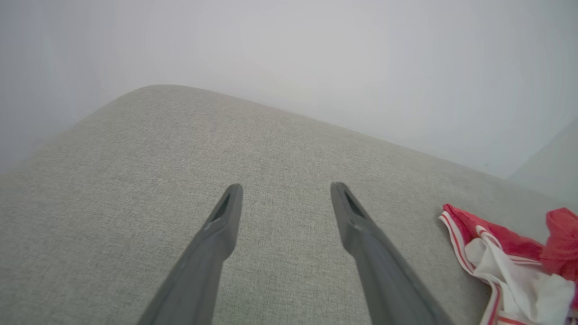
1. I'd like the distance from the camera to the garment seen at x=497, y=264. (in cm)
roughly 19.8 centimetres
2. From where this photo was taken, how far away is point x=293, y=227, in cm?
roughly 21.3 centimetres
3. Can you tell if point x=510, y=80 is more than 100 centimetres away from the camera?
no
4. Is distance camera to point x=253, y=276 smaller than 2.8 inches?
no
